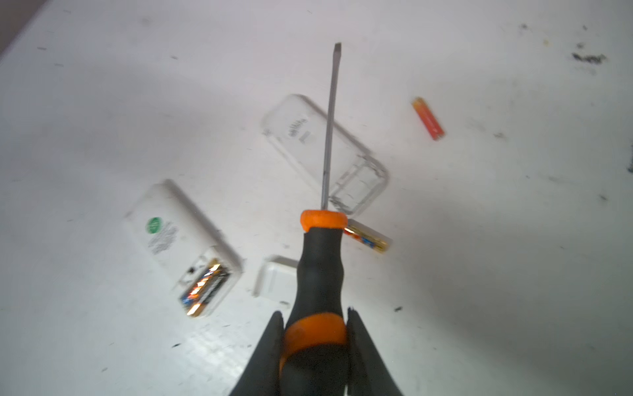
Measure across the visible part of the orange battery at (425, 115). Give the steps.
Physical size ≈ 4.5 cm
Edges: (415, 98), (440, 138)
Apparent size = √((440 - 415)² + (138 - 98)²) = 47 px
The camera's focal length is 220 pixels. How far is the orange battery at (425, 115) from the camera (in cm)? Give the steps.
Distance = focal length × physical size / apparent size = 220 × 4.5 / 47 = 21.1 cm
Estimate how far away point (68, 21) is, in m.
0.363
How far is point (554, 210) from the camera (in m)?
0.180
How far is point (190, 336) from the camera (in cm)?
19.8
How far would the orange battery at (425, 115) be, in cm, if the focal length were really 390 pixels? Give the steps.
Distance = focal length × physical size / apparent size = 390 × 4.5 / 47 = 37.3 cm
